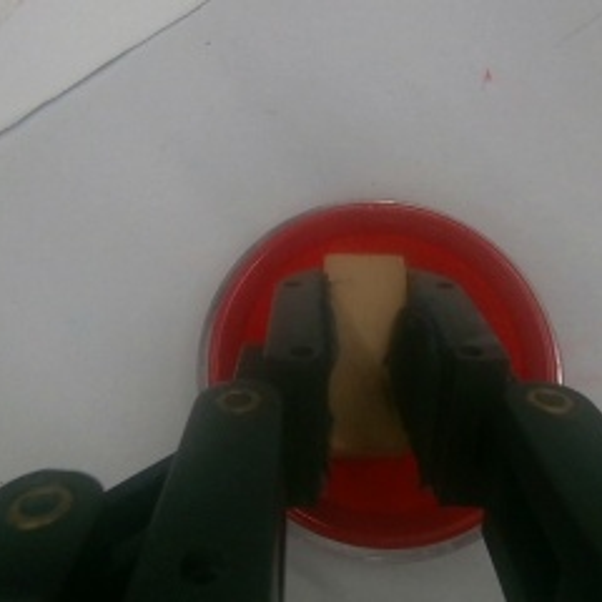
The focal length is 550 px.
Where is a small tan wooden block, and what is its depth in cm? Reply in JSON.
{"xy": [367, 277], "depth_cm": 9.9}
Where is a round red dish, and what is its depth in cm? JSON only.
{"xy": [377, 512], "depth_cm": 10.9}
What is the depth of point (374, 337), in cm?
9.7
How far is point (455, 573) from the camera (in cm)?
11.9
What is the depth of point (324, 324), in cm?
8.6
